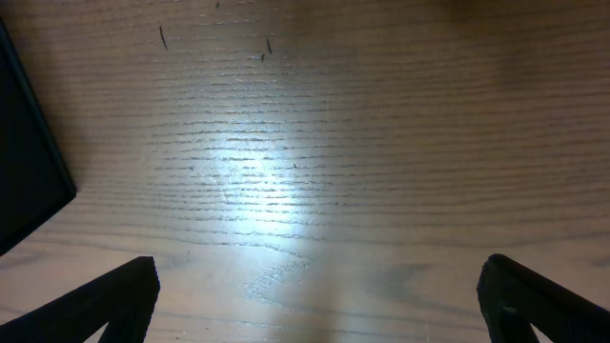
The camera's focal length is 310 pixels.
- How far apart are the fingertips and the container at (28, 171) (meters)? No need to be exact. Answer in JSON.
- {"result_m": 0.16}
